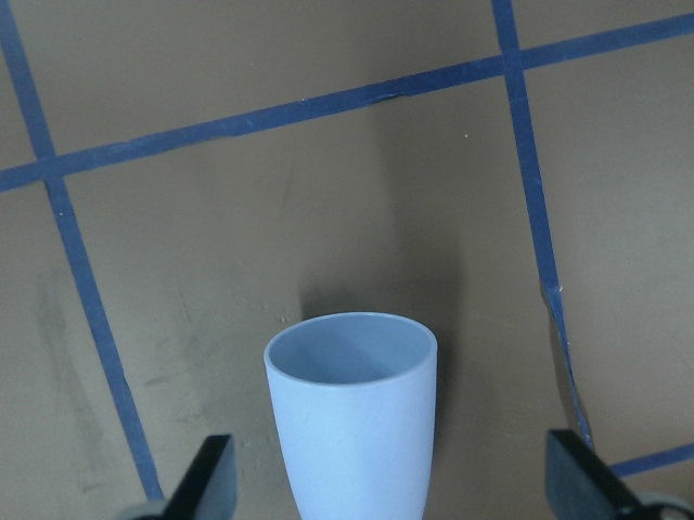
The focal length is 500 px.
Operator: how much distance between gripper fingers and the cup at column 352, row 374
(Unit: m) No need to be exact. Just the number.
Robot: 0.11
